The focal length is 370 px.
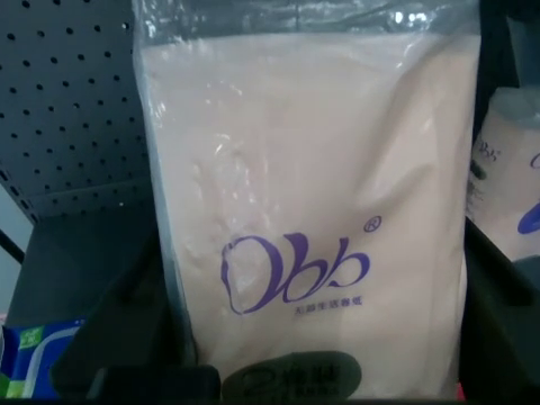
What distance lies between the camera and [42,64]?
0.384 m

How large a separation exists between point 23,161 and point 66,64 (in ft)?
0.482

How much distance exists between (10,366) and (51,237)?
0.632ft

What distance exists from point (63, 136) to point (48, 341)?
23.2cm

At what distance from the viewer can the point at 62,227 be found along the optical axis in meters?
0.508

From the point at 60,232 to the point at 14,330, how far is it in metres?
0.163

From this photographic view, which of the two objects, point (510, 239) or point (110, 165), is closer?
point (510, 239)

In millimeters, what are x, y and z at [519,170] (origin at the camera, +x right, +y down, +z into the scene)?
(221, -28, 319)

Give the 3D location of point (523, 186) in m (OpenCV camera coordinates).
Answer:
(0.233, -0.015, 0.329)

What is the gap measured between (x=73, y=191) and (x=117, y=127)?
0.121 metres

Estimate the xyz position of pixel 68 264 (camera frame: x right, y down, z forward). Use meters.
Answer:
(-0.249, 0.077, 0.464)

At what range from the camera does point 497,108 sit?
0.314 meters

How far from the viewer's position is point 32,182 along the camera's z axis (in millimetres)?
480

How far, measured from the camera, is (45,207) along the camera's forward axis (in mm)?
509

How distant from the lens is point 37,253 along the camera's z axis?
480mm

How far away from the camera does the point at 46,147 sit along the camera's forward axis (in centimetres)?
44.9

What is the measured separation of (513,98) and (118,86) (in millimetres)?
387

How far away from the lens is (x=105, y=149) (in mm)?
461

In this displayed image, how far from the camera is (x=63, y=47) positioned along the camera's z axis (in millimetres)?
376
